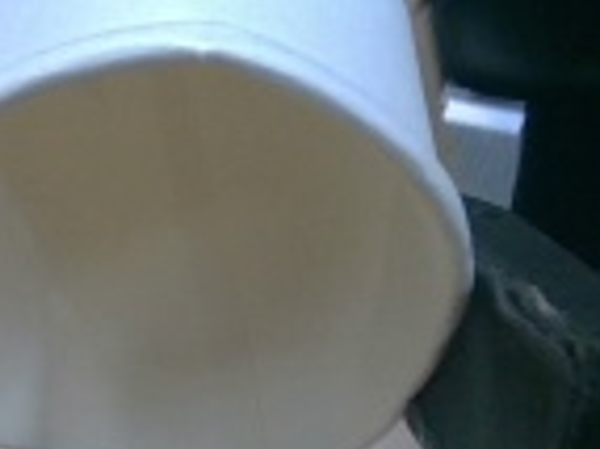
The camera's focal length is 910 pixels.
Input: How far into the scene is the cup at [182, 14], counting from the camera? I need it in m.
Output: ~0.078 m
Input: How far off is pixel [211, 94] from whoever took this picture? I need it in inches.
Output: ~3.1 in
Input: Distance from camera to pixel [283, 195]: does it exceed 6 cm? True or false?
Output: true
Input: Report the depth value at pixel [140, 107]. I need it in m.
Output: ~0.077 m
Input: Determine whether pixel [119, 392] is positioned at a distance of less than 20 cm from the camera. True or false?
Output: true
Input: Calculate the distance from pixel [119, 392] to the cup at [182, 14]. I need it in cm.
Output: ~4.1 cm
